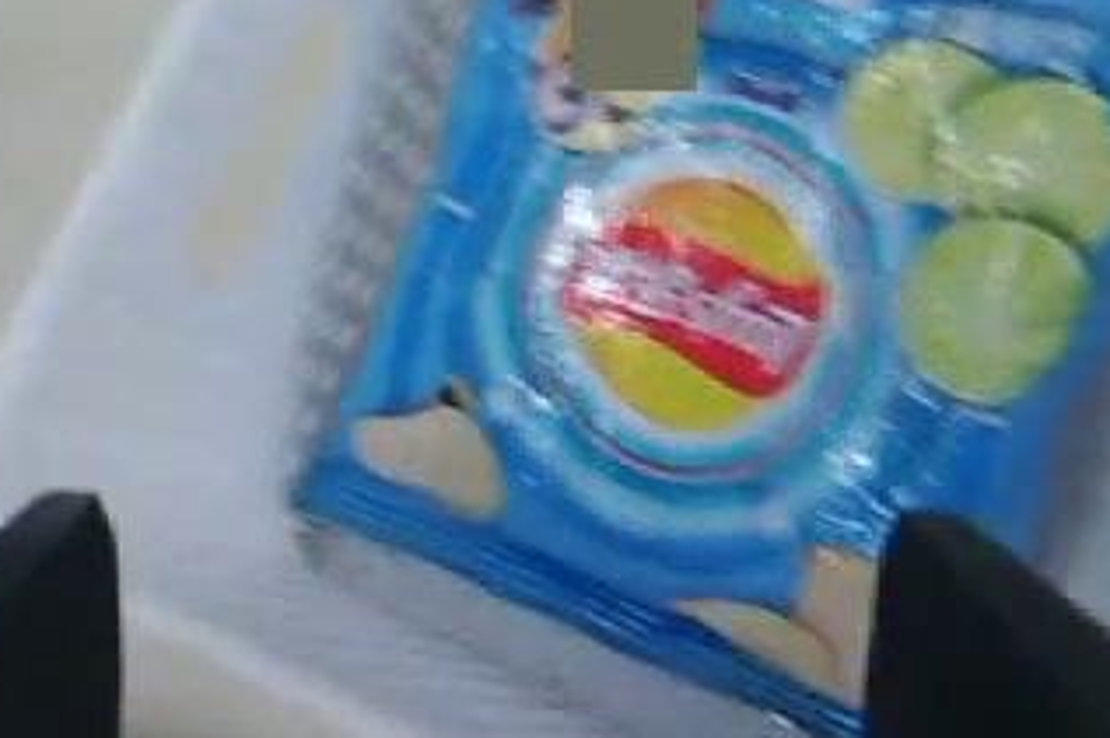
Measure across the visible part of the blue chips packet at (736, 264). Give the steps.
Real size: about 11.0 cm
Edges: (438, 175), (1092, 371)
Size in pixels = sqrt((1092 - 438)^2 + (371 - 175)^2) = 683 px
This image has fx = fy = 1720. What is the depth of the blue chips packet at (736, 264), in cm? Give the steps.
Depth = focal length * real size / size in pixels = 1720 * 11.0 / 683 = 27.7 cm
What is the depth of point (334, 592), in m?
0.316
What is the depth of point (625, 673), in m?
0.292
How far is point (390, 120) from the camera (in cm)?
34.5
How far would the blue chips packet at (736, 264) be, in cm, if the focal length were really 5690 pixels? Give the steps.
Depth = focal length * real size / size in pixels = 5690 * 11.0 / 683 = 91.6 cm
